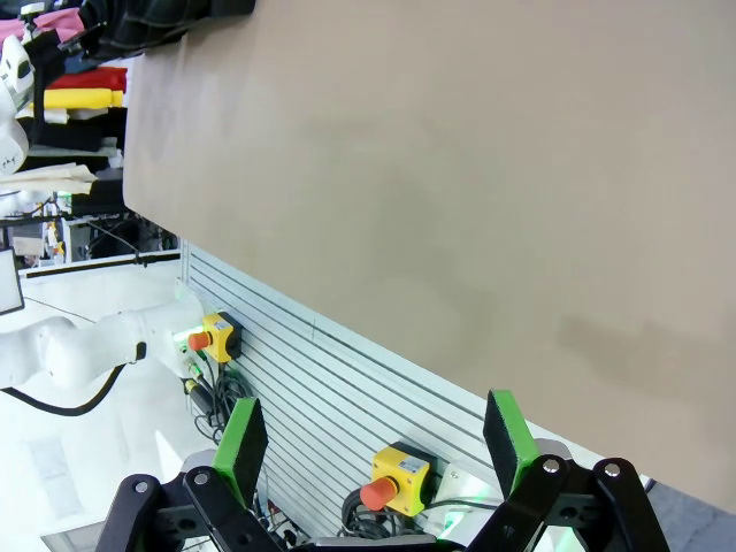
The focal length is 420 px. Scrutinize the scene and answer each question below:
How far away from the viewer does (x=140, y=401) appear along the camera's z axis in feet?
3.698

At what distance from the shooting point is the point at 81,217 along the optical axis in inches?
101.08

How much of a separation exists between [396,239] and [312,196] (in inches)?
4.66

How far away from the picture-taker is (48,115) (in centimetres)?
130.7

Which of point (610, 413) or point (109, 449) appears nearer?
point (610, 413)

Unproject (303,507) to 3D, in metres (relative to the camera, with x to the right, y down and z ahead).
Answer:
(-0.139, 0.481, 0.806)

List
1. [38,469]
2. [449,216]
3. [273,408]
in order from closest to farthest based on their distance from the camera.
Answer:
[449,216], [273,408], [38,469]

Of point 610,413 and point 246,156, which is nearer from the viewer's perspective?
point 610,413

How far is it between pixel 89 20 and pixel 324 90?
40.8 cm

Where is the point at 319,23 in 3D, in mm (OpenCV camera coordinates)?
(-52, -281, 388)

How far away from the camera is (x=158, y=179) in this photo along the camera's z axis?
28.25 inches

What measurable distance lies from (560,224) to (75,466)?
1.450 metres

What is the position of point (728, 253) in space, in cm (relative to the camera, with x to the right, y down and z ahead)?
(22.7, -1.9, 19.1)

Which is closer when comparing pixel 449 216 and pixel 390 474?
pixel 449 216

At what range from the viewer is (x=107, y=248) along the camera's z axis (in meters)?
3.093

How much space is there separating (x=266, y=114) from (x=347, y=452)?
541 mm

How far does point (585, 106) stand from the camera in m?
0.241

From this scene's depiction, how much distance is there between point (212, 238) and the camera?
0.591m

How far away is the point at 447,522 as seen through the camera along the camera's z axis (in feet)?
1.654

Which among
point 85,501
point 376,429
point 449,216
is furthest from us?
point 85,501

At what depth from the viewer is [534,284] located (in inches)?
11.40

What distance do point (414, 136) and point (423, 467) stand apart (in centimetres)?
41.4

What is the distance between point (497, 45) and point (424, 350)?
0.861 ft
